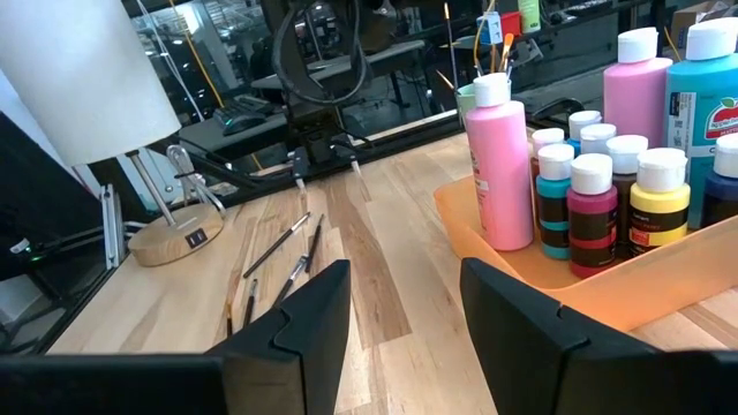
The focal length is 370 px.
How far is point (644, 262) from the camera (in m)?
0.220
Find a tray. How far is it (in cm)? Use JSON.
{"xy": [683, 272], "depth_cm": 23.7}
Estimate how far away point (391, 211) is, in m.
0.509
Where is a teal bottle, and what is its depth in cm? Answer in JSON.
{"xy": [703, 76], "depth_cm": 26.7}
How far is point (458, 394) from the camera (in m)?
0.247
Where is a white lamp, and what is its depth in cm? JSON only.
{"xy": [75, 65], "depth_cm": 44.8}
